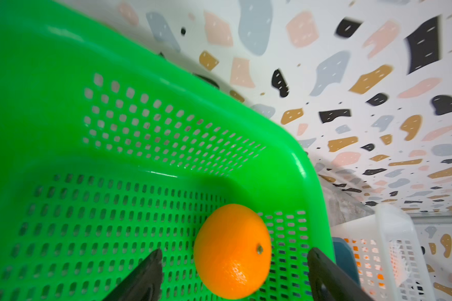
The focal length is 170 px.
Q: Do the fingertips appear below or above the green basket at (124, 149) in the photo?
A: Below.
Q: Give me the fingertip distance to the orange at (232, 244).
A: Roughly 40 mm.
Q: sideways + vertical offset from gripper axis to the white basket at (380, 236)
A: 198 mm right, then 105 mm down.
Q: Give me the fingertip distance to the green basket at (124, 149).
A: Roughly 109 mm.
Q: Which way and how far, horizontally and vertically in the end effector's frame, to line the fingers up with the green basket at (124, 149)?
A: 84 mm left, then 35 mm up.
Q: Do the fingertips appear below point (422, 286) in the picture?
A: No.
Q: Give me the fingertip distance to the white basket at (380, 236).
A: Roughly 246 mm.
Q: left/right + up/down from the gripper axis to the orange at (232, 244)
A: 1 mm left, then 27 mm down.
